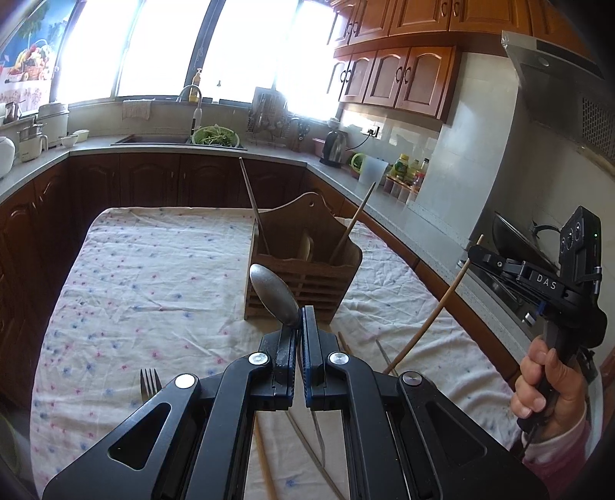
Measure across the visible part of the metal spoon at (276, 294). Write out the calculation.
Physical size ≈ 1.4 cm
Edge pixels: (263, 304), (288, 287)
Size in pixels = √((288 − 263)² + (304 − 287)²) = 30 px
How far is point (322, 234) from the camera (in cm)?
35.2
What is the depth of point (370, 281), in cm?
51.5
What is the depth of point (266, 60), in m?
1.454
